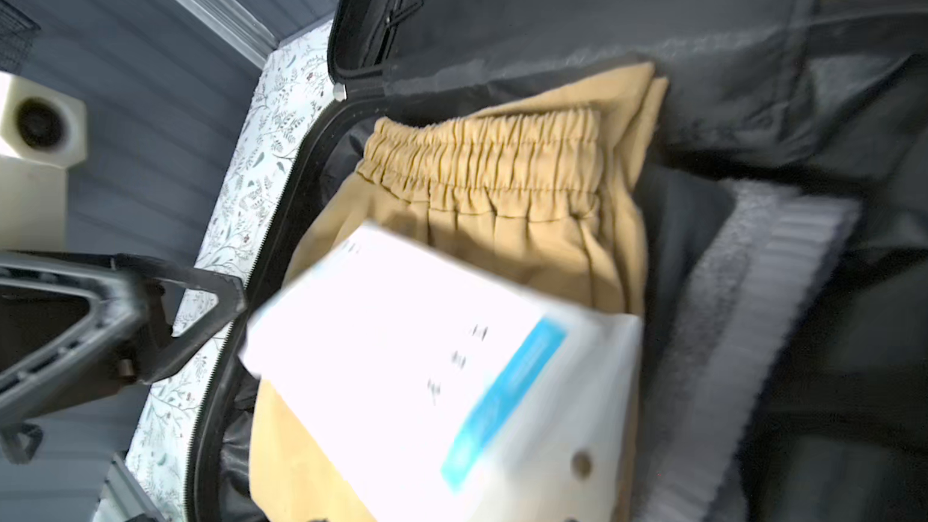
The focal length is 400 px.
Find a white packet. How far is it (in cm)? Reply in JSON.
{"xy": [453, 383], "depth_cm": 14.4}
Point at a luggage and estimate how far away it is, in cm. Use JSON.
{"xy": [870, 94], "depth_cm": 14.2}
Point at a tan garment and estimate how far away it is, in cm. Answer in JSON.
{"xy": [506, 184], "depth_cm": 18.0}
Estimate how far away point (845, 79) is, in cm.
14.3
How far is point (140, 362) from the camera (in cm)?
21.4
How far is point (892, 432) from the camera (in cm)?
12.2
